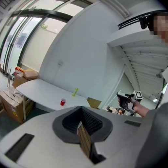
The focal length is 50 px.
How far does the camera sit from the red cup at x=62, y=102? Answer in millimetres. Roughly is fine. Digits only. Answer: 551
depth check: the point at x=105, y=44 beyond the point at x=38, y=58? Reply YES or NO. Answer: YES
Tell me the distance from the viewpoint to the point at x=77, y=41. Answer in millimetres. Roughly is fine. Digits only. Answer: 916
